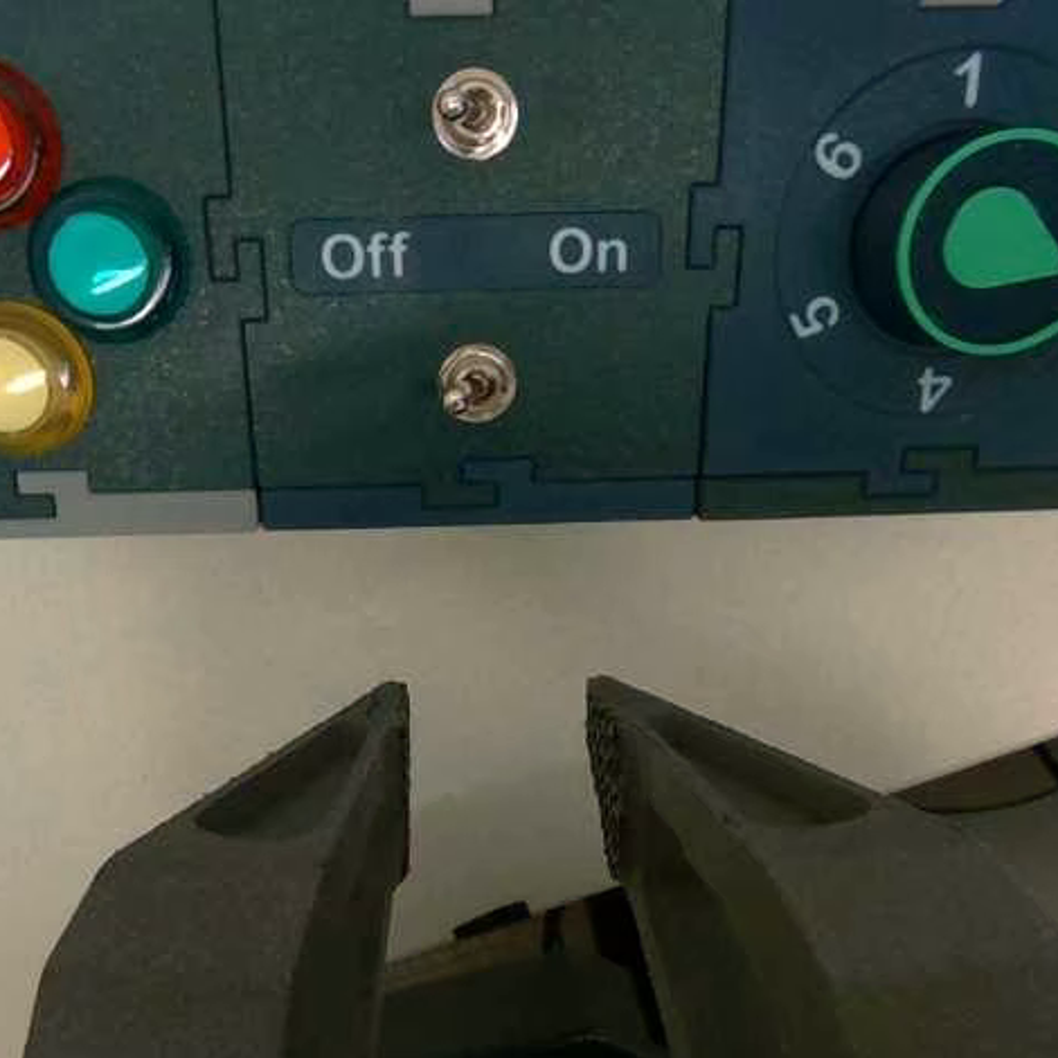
From where this photo was taken, how far away is the green knob at pixel (1016, 248)? Give it in cm. A rough figure will do.
=> 18 centimeters
What distance is the bottom switch at pixel (473, 381) from the camera at? Give it in cm. A rough figure will do.
=> 21 centimeters
Can you tell whether the bottom switch at pixel (473, 381) is broader than 3 centimeters? True or false?
=> False
